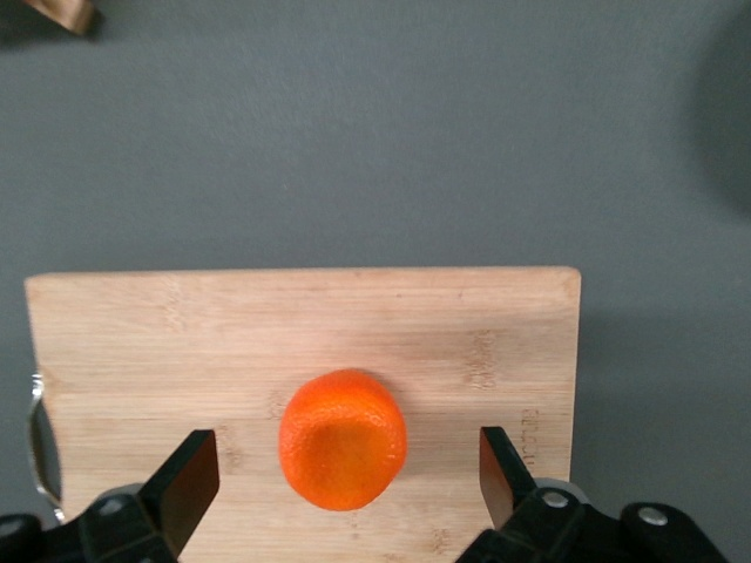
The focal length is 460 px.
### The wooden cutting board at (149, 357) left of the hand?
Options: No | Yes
Yes

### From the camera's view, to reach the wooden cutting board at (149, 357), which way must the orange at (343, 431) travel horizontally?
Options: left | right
left

